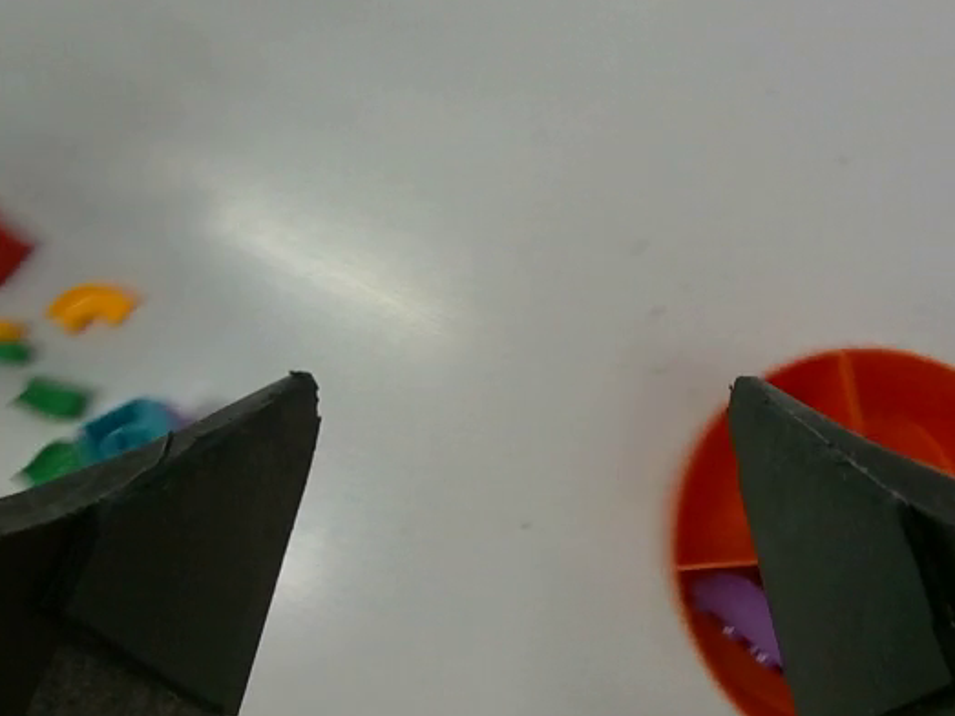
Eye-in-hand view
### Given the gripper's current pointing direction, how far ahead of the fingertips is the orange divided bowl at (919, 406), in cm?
8.0cm

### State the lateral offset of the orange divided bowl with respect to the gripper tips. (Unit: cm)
16.4cm to the right

